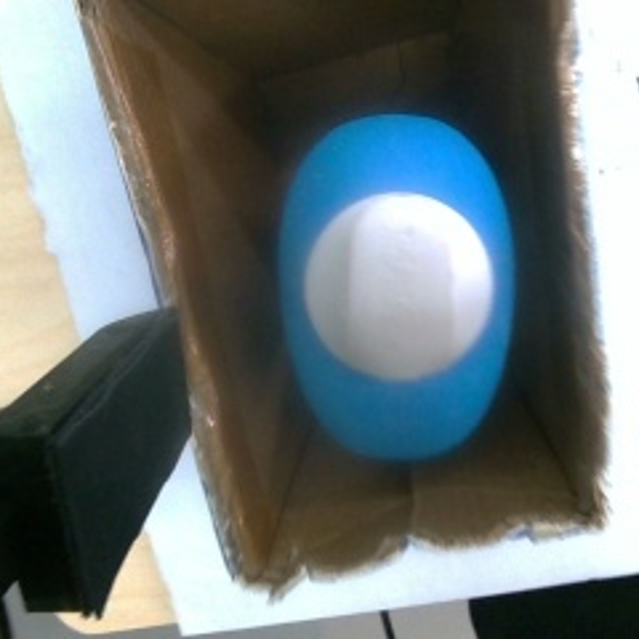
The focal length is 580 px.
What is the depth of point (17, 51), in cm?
29.0
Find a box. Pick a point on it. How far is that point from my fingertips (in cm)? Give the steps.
Where the fingertips would meet: at (411, 358), depth ≈ 11.4 cm
Box: at (230, 75), depth ≈ 22.1 cm
Ahead = object depth - fingertip depth = 22.1 - 11.4 = 10.7 cm
Right of the fingertips ≈ -6.0 cm
Down from the fingertips ≈ -10.1 cm
Distance = sqrt(ahead^2 + right^2 + down^2) = sqrt(10.7^2 + (-6.0)^2 + (-10.1)^2) = 15.9 cm
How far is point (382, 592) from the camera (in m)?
0.331
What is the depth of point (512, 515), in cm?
14.5
